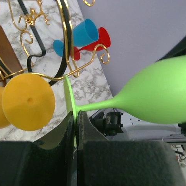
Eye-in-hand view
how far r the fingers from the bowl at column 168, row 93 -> 9.2 centimetres
